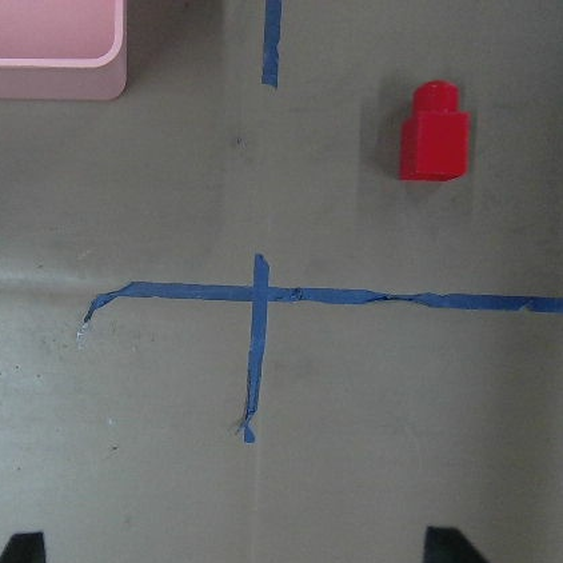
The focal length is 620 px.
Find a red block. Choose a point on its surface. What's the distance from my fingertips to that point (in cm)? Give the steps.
Where the fingertips would meet: pixel (232, 548), depth ≈ 16.0 cm
Red block: pixel (436, 132), depth ≈ 37.1 cm
Forward = object depth - fingertip depth = 37.1 - 16.0 = 21.1 cm
Right of the fingertips ≈ 13.8 cm
Down from the fingertips ≈ -17.1 cm
Straight-line distance = √(forward² + right² + down²) = √(21.1² + 13.8² + (-17.1)²) = 30.5 cm
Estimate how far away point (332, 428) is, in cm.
42.3
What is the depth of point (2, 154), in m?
0.41
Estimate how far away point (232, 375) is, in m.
0.42
